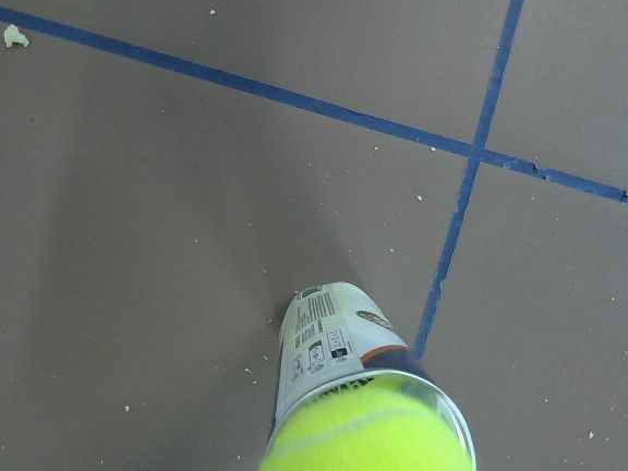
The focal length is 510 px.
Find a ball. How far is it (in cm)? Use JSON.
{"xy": [367, 442], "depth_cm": 15.9}
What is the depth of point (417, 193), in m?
0.383
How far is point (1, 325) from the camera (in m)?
0.365
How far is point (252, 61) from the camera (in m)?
0.364
